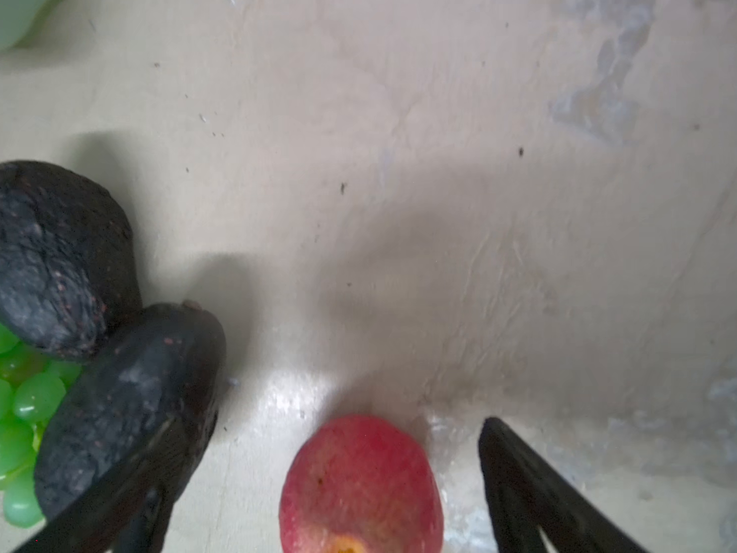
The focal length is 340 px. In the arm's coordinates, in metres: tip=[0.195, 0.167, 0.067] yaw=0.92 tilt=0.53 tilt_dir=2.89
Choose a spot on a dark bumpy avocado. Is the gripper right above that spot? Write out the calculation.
Dark bumpy avocado: pixel (50, 253)
Where the gripper would land: (355, 373)
Offset right in the picture ≈ -0.112 m
Offset up in the picture ≈ 0.050 m
Picture right, in the arm's axes = (cos(yaw), sin(yaw)) = (cos(0.92), sin(0.92)) = (0.606, 0.796)
Picture up, in the arm's axes = (-sin(yaw), cos(yaw)) = (-0.796, 0.606)
Move = offset right × picture right + offset up × picture up = -0.112 × (0.606, 0.796) + 0.050 × (-0.796, 0.606) = (-0.108, -0.059) m
Target = tip + move = (0.195, 0.167) + (-0.108, -0.059) = (0.087, 0.108) m
Length of the move = √((-0.108)² + (-0.059)²) = 0.123 m
Lined up (within 0.02 m)? 0.123 ≥ 0.02, so no
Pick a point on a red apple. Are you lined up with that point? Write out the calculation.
Red apple: pixel (361, 496)
Where the gripper would land: (355, 373)
Offset right in the picture ≈ 0.008 m
Offset up in the picture ≈ -0.022 m
Picture right, in the arm's axes = (cos(yaw), sin(yaw)) = (cos(0.92), sin(0.92)) = (0.606, 0.796)
Picture up, in the arm's axes = (-sin(yaw), cos(yaw)) = (-0.796, 0.606)
Move = offset right × picture right + offset up × picture up = 0.008 × (0.606, 0.796) + (-0.022) × (-0.796, 0.606) = (0.022, -0.007) m
Target = tip + move = (0.195, 0.167) + (0.022, -0.007) = (0.217, 0.160) m
Length of the move = √(0.022² + (-0.007)²) = 0.023 m
Lined up (within 0.02 m)? 0.023 ≥ 0.02, so no
